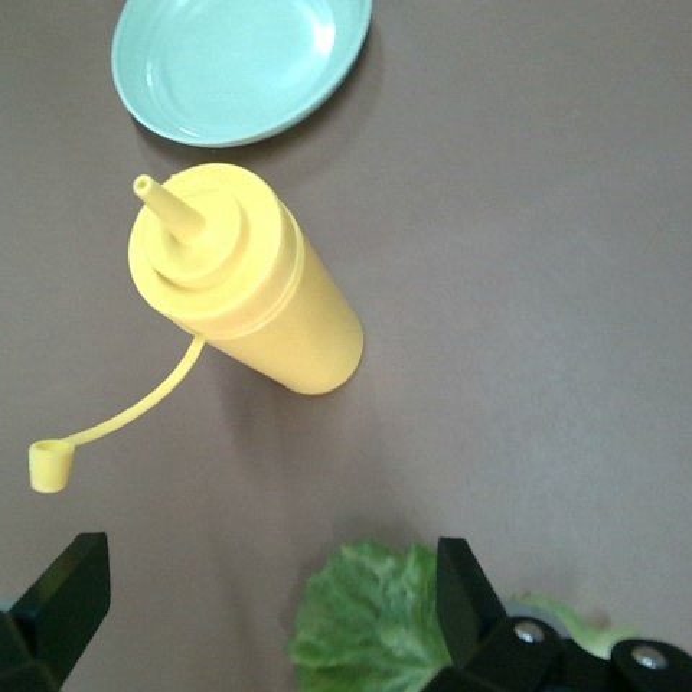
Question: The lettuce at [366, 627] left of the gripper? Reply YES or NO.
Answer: NO

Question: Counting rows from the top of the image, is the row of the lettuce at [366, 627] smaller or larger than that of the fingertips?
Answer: larger

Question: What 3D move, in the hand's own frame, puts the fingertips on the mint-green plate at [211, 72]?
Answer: left: 6.5 cm, up: 23.7 cm, forward: 28.5 cm

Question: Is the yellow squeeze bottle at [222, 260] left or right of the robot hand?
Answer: left

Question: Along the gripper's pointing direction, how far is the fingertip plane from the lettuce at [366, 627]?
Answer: 12.1 cm

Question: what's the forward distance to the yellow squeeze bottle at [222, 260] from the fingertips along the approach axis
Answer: 3.3 cm

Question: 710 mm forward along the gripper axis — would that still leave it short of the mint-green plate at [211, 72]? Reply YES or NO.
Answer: NO

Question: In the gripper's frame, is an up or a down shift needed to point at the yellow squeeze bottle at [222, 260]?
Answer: up

